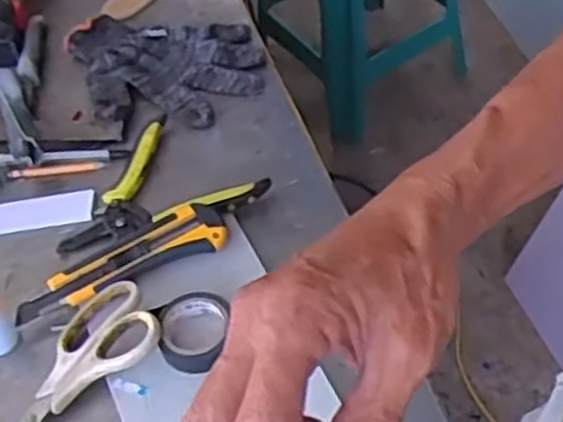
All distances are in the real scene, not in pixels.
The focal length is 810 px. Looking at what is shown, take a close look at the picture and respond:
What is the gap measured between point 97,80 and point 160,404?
0.349 meters

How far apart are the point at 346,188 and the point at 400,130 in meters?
0.186

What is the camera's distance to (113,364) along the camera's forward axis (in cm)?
56.5

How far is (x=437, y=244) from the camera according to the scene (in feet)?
0.987

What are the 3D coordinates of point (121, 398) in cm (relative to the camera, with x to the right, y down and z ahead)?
(-11.2, 13.1, 56.8)

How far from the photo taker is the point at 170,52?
2.641 feet

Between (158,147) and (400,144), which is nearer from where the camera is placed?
(158,147)

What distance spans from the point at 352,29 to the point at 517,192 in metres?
1.343

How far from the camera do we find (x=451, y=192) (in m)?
0.315

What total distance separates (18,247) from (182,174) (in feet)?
0.479

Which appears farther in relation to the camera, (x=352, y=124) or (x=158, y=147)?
(x=352, y=124)

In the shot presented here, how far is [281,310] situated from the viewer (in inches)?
10.76

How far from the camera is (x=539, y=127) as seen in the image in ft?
1.115

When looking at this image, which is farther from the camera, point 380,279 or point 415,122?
point 415,122

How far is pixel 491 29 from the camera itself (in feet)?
5.994

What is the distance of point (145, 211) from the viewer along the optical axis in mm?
658

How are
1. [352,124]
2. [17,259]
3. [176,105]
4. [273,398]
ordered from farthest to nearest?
[352,124] → [176,105] → [17,259] → [273,398]

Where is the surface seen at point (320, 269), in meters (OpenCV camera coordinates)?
(0.014, 0.020, 0.282)

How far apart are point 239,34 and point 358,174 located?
0.936m

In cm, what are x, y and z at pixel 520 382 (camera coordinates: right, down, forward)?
(40.8, 29.4, 134.7)

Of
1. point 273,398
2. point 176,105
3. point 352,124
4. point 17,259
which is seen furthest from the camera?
point 352,124

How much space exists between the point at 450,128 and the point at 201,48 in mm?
1078

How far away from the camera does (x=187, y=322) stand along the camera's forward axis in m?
0.596
